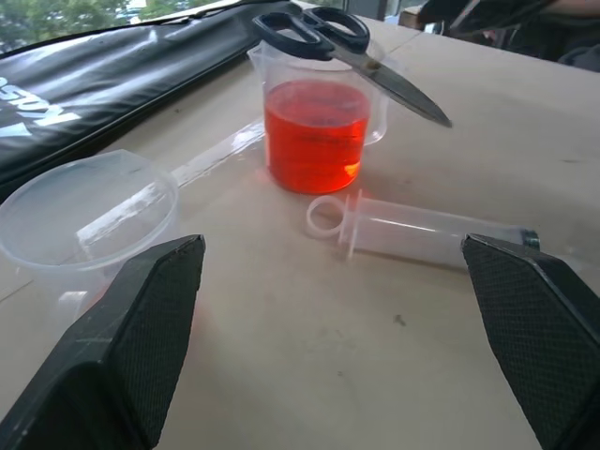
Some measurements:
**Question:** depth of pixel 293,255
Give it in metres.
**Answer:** 0.239 m.

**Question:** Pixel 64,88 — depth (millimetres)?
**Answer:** 336 mm.

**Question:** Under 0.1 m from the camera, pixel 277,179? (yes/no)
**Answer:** No.

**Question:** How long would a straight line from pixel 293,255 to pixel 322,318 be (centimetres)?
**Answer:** 4.8 cm.

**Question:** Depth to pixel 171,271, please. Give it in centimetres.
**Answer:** 7.7 cm.

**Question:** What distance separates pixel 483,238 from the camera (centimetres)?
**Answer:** 9.6 cm.

